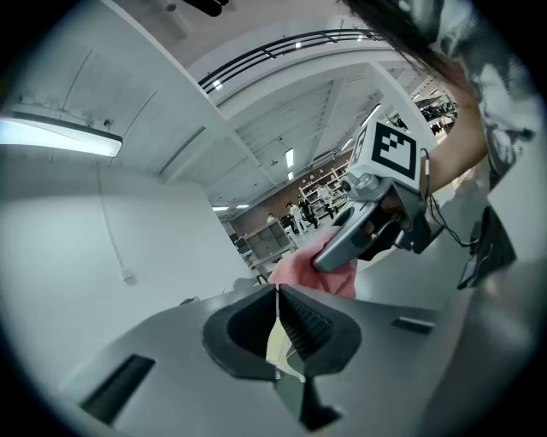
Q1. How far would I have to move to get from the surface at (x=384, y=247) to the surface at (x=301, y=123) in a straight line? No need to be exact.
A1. The Euclidean distance from the surface at (x=384, y=247) to the surface at (x=301, y=123) measures 132 inches.

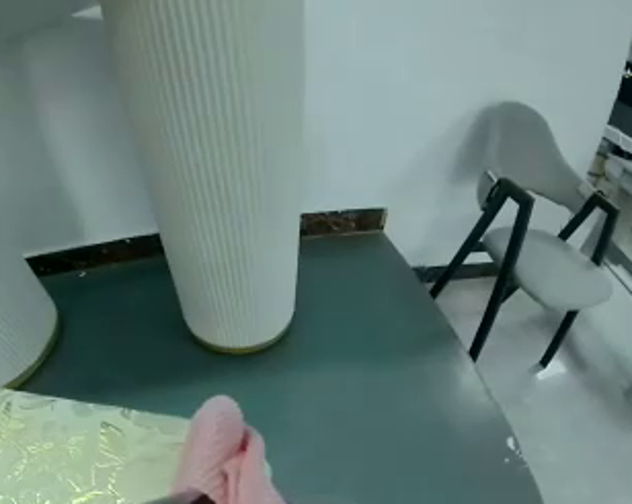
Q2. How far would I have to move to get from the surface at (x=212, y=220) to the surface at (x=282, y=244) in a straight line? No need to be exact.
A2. The Euclidean distance from the surface at (x=212, y=220) to the surface at (x=282, y=244) measures 6 inches.

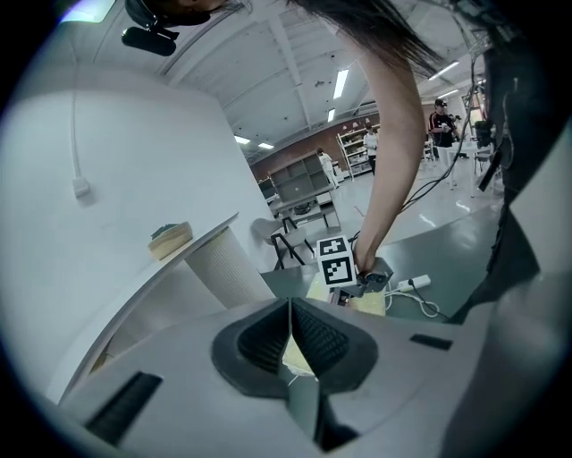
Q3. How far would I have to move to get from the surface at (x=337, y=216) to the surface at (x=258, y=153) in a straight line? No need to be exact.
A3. The Euclidean distance from the surface at (x=337, y=216) to the surface at (x=258, y=153) measures 169 inches.

